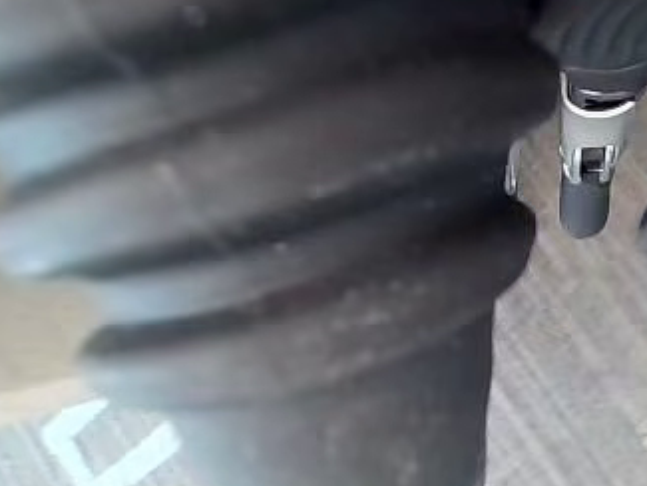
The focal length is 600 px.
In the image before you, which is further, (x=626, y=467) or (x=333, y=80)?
(x=626, y=467)

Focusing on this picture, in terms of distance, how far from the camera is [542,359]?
0.578 m

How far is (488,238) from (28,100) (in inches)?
1.58

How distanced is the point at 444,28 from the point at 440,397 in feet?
0.117

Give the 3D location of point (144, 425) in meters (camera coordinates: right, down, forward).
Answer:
(-0.228, 0.237, 0.807)

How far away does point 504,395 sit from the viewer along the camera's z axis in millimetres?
594

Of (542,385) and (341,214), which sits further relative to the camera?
(542,385)

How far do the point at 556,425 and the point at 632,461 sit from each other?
0.265 feet

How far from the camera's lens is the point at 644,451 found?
1.755 ft

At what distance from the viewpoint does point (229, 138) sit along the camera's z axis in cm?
5.0

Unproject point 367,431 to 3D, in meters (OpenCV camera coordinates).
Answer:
(0.004, 0.019, 0.059)

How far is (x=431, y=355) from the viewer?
58 mm

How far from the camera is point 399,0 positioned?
0.172 ft

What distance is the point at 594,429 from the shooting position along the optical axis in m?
0.556

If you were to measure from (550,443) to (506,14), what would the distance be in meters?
0.602

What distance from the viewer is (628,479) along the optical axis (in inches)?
21.32

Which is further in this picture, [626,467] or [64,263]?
[626,467]

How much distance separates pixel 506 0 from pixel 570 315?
560 mm

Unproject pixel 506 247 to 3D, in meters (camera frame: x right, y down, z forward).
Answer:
(0.019, 0.000, 0.061)

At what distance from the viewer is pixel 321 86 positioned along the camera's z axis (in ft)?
0.167

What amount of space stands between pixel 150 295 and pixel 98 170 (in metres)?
0.011
